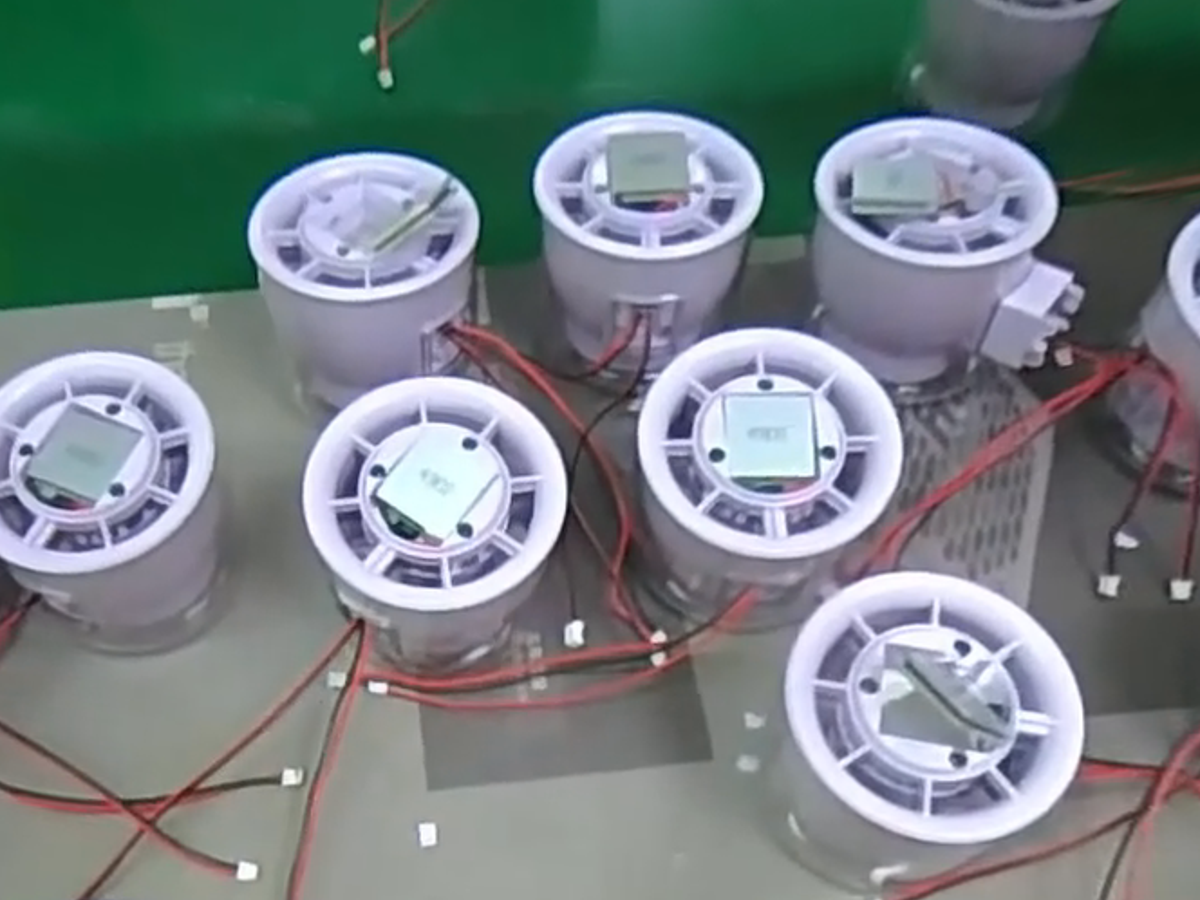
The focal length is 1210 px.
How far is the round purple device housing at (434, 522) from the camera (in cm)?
29.2
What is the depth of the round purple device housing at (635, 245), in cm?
32.6
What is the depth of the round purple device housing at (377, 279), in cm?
32.6
